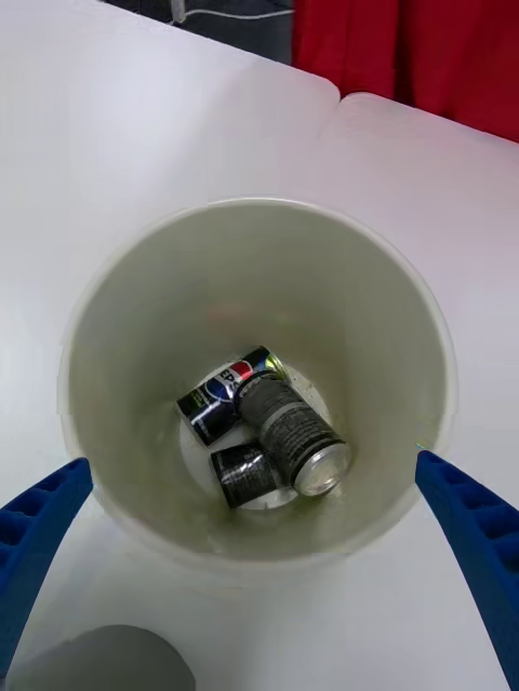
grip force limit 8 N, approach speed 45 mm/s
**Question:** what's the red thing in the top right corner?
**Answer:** Red cloth

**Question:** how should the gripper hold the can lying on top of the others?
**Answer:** Gently around its sides, without crushing it

**Question:** closer one? the spot at x=267, y=439 / the spot at x=250, y=25
**Answer:** The spot at x=267, y=439 is closest.

**Question:** Which lies at a shorter distance from the camera: the spot at x=331, y=21 or the can at pixel x=295, y=436?
**Answer:** Pretty sure it's the can at pixel x=295, y=436.

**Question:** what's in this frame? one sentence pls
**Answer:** A wrist view looking down into a round off-white bin with a few dark cans at the bottom, set on a white surface between two blue gripper fingers.

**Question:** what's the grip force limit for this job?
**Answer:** The grip force limit is 8 N.

